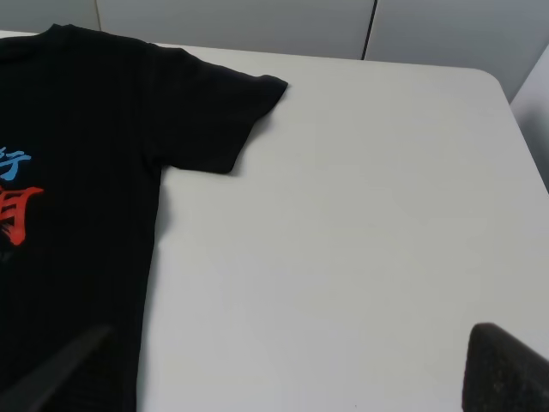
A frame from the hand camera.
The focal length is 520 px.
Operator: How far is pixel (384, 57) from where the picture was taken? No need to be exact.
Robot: Approximately 73 cm.
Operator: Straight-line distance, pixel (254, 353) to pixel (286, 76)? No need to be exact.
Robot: Looks like 36 cm.
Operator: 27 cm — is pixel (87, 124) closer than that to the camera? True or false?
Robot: False.
